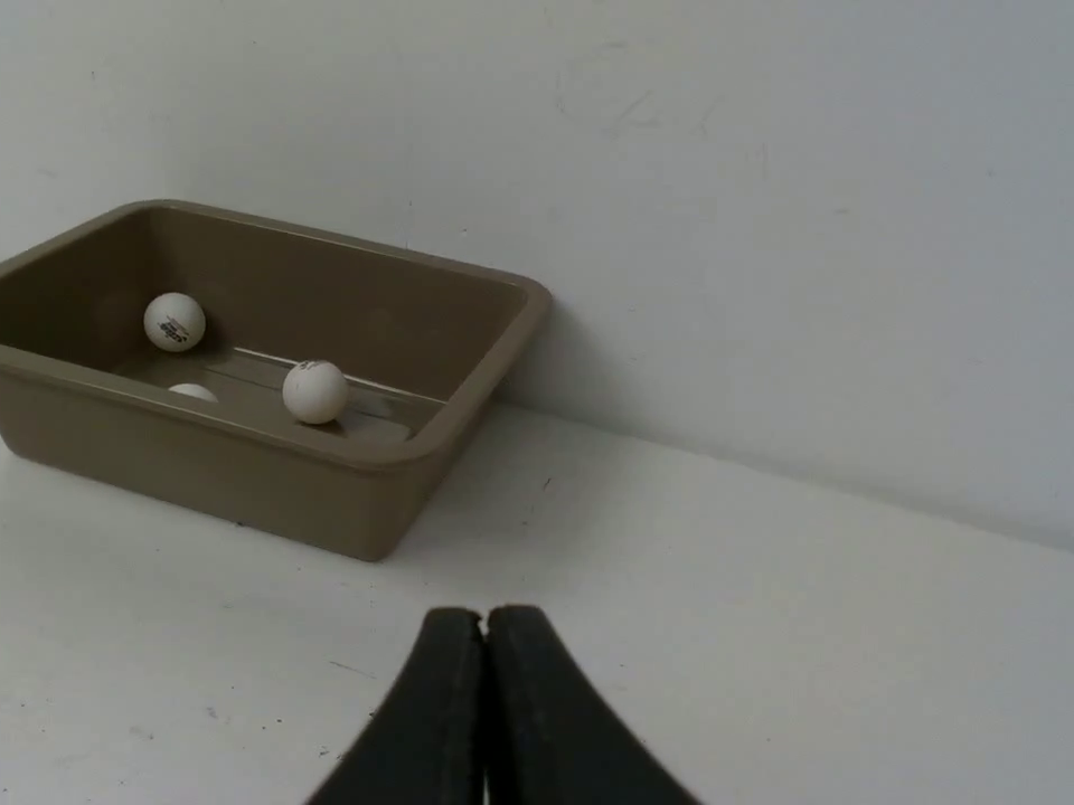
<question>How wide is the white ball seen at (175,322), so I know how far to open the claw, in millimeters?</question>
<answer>Roughly 38mm.</answer>
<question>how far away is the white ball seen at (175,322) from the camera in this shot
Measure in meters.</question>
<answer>The camera is 0.639m from the white ball seen at (175,322).</answer>
